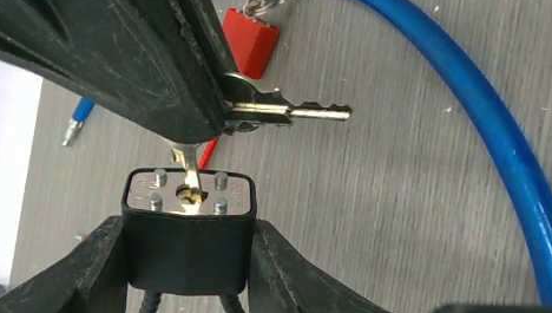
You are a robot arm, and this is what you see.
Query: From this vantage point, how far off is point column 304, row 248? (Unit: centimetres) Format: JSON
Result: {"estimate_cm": 25.9}
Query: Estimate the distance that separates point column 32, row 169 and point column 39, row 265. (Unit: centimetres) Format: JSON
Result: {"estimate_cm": 11.4}
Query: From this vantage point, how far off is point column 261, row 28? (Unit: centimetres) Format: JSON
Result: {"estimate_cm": 28.1}
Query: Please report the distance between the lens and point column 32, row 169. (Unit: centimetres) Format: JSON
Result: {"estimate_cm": 54.4}
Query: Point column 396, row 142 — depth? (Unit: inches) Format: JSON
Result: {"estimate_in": 9.2}
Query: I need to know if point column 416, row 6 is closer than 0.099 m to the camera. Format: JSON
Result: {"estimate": false}
